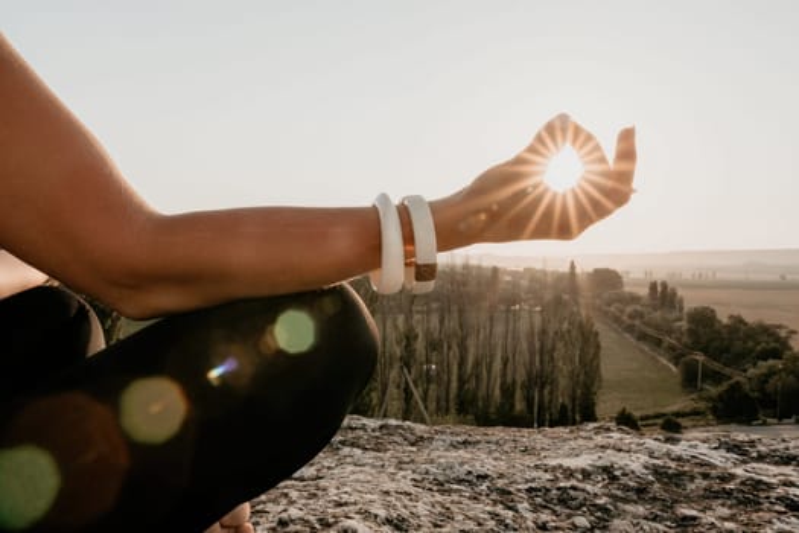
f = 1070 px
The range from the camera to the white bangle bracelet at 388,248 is 0.809 meters.
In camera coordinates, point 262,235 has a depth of 0.782 meters.
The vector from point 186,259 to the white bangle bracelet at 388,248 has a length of 0.150 meters.
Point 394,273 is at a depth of 0.814 meters.
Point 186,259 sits 0.770 meters from the camera.
